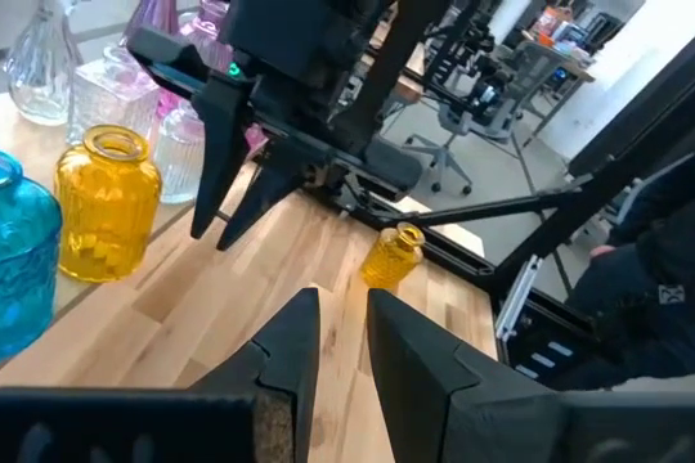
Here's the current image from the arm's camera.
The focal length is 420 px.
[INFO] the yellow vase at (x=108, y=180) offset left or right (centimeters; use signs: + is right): -12.5
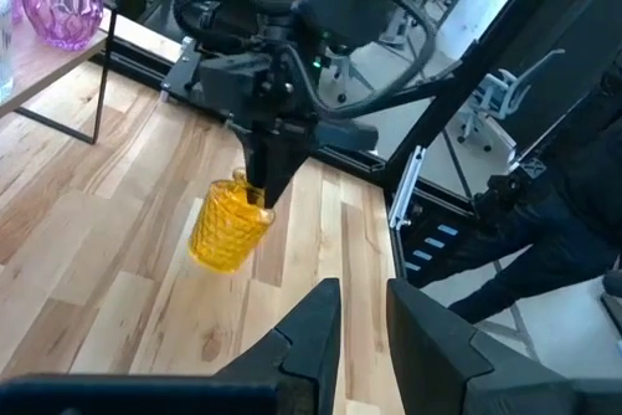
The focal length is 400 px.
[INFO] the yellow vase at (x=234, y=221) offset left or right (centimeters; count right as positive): -10.4
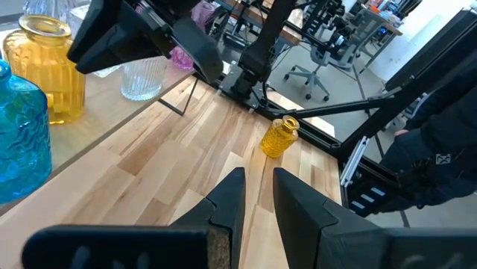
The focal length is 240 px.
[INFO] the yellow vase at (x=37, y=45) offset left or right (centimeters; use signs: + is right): -19.3
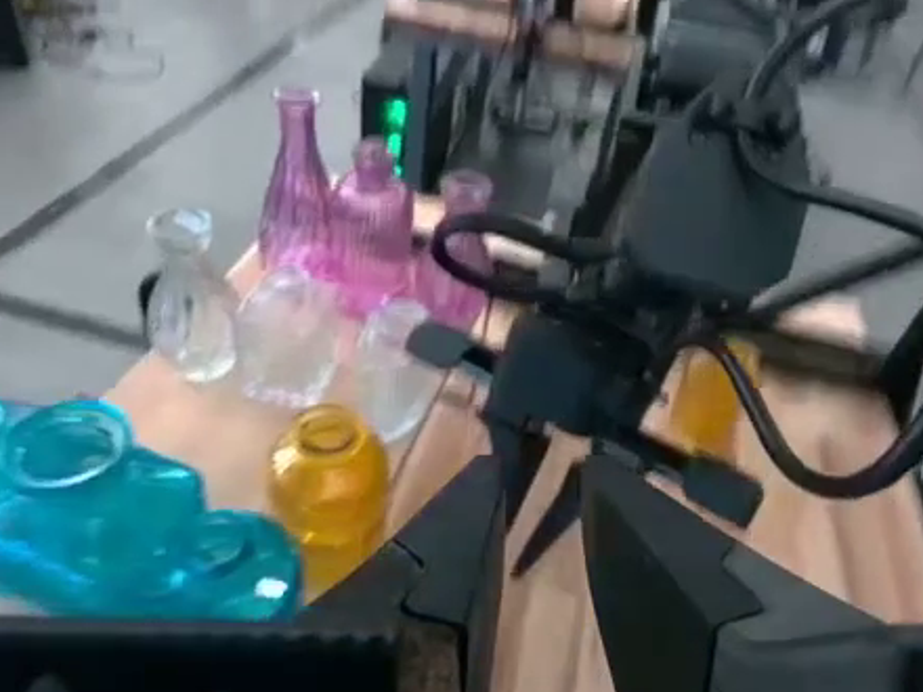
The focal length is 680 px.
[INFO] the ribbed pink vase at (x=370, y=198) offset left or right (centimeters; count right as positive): -9.3
